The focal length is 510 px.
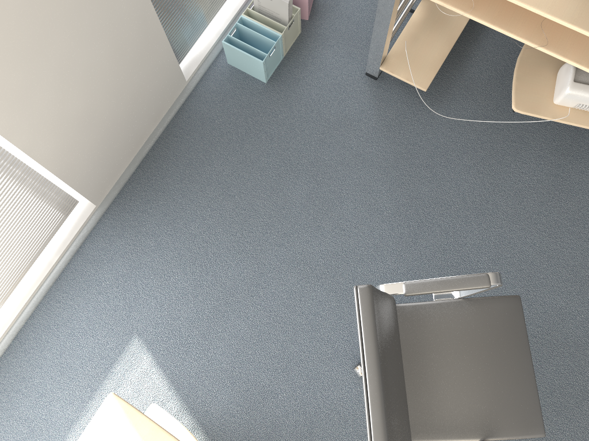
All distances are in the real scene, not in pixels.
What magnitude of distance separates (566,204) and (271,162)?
1.47 meters

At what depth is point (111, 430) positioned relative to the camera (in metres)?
1.59

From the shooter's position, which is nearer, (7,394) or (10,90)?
(10,90)

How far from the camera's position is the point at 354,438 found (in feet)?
7.34

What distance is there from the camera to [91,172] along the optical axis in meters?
2.34

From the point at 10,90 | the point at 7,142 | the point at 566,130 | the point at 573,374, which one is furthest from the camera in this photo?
the point at 566,130

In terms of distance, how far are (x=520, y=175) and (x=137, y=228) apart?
6.32 feet

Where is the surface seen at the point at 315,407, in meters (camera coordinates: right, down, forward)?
(0.09, 0.84, 2.28)

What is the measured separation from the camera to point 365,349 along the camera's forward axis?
133 centimetres

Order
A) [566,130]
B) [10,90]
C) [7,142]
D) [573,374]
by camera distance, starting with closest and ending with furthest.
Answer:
[10,90] → [7,142] → [573,374] → [566,130]

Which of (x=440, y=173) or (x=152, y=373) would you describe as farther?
(x=440, y=173)

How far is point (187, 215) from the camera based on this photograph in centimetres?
255

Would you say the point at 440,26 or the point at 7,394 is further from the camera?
the point at 440,26

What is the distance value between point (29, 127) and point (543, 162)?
232cm

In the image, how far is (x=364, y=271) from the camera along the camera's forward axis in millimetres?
2438

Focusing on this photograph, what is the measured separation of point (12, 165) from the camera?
1.97 metres

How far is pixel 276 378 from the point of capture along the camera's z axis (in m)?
2.32

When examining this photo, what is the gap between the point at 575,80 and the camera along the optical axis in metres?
2.20

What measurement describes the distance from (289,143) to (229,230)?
548mm

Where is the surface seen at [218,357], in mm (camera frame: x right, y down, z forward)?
(-349, 633, 2353)

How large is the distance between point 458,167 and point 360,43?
868mm

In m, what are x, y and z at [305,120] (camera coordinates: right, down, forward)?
(0.06, -0.52, 2.67)

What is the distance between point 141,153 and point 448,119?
1.59 metres
